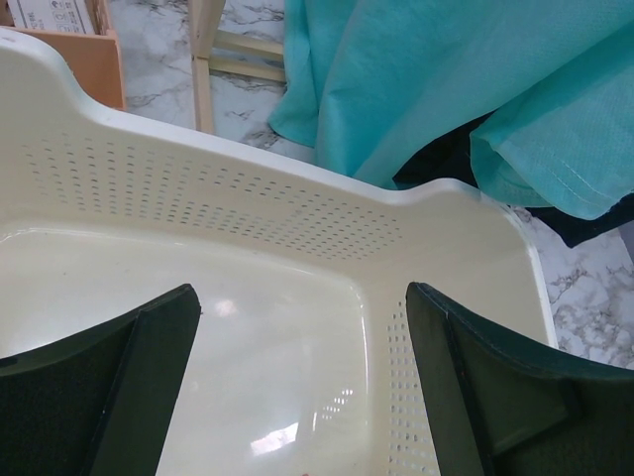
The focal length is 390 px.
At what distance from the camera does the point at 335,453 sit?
34.9 cm

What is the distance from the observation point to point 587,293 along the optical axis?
60.5 cm

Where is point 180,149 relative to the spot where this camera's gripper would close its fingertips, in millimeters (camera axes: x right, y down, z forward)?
(-68, -69, 59)

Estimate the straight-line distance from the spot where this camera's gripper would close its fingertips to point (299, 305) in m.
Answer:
0.23

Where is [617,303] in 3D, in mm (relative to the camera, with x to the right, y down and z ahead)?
(489, 100, 632)

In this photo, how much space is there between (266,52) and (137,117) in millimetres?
282

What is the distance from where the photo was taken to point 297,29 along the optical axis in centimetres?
40.5

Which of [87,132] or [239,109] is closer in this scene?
[87,132]

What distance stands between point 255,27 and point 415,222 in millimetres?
338

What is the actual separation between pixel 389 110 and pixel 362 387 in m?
0.26

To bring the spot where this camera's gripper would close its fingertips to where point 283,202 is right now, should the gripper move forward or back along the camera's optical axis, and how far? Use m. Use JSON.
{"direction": "forward", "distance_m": 0.117}

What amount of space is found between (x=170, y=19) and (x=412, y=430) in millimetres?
469

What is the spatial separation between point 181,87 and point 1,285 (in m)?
0.24

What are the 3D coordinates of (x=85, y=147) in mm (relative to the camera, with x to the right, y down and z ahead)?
(-125, -51, 205)

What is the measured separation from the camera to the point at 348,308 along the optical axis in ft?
1.29

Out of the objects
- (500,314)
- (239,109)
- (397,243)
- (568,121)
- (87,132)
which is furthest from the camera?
(239,109)

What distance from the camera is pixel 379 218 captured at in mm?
276

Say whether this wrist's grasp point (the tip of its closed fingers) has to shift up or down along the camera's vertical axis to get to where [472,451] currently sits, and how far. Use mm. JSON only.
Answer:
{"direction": "down", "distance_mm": 29}

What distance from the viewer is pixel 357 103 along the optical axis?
0.33 m

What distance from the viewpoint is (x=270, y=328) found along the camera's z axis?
14.00 inches

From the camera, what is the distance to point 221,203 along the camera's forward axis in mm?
270

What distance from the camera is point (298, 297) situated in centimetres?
37.5

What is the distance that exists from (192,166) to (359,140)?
0.16 m

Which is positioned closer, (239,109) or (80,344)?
(80,344)

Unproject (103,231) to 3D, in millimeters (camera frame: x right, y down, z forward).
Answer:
(-176, -9, 312)

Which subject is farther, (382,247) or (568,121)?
(382,247)

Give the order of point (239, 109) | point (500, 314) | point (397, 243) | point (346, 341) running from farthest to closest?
point (239, 109), point (346, 341), point (397, 243), point (500, 314)
